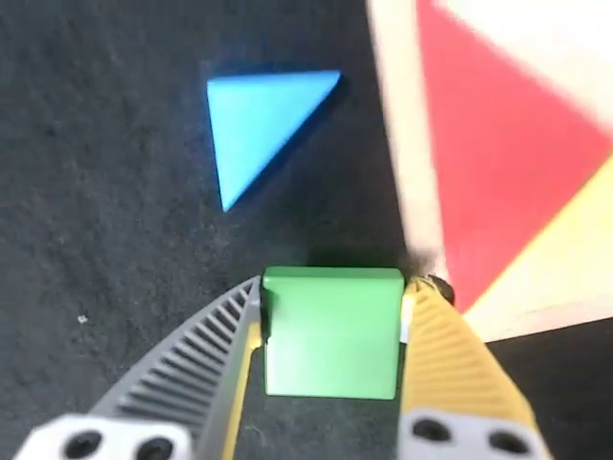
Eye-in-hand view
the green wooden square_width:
0.037 m
